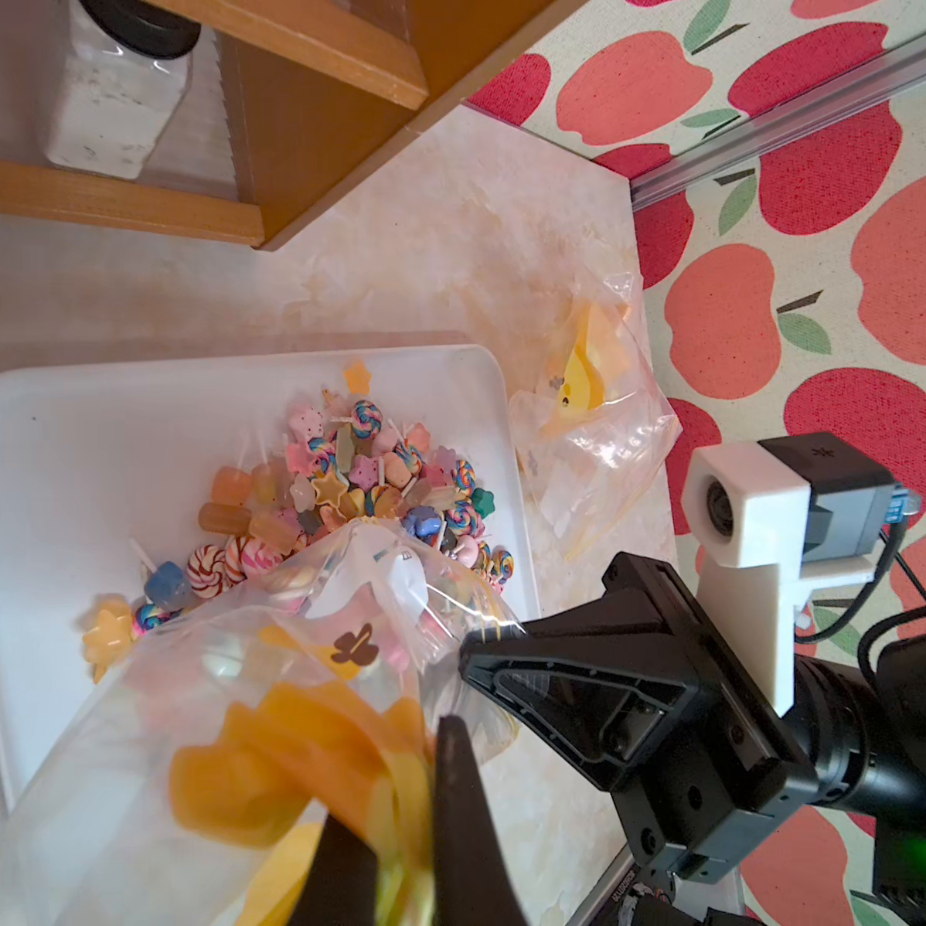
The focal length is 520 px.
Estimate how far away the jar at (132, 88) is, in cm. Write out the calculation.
Physical span ~ 5.1 cm
Opposite edges: (46, 79), (184, 94)
Span in the image = sqrt((184 - 46)**2 + (94 - 79)**2) = 139 px
Depth = focal length * physical span / span in the image = 520 * 5.1 / 139 = 19.1 cm
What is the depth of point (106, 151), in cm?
22.9
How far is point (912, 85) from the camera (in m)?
0.53
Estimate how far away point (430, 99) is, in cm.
19.7
